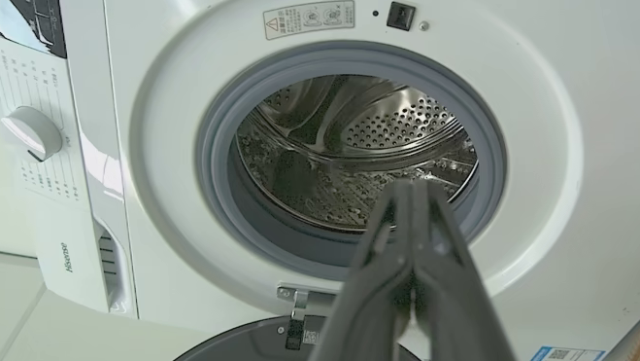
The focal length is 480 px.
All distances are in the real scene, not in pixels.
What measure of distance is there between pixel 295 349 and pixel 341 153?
449 millimetres

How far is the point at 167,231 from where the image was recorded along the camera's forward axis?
61.4 centimetres

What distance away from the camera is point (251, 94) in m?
0.478

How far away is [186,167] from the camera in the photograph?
55.3 centimetres

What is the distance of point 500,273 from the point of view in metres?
0.610

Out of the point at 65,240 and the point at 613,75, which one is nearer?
the point at 613,75

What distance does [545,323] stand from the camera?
655 mm

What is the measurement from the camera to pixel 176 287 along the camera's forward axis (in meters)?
0.666

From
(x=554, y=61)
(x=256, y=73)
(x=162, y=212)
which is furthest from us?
(x=162, y=212)

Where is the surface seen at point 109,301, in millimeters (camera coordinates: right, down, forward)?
(-276, 159, 696)

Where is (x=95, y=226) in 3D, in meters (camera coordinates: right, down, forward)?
(-0.259, 0.053, 0.615)

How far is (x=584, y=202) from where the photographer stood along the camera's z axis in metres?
0.502

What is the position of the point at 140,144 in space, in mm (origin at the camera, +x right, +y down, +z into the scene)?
(-184, -38, 536)

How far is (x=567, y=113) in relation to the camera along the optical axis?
0.441 meters

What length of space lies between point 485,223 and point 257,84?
1.000 feet

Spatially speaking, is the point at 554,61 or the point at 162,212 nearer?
the point at 554,61

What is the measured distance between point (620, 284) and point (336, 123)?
56.4 centimetres

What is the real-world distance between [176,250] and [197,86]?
9.06 inches

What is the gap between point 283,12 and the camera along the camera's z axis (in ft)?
1.396

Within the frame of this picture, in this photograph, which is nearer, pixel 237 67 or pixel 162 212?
pixel 237 67

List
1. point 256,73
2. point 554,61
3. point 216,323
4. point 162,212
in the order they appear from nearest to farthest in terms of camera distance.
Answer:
point 554,61, point 256,73, point 162,212, point 216,323

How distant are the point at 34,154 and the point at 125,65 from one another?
0.160 m

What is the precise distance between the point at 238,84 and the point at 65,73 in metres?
0.159
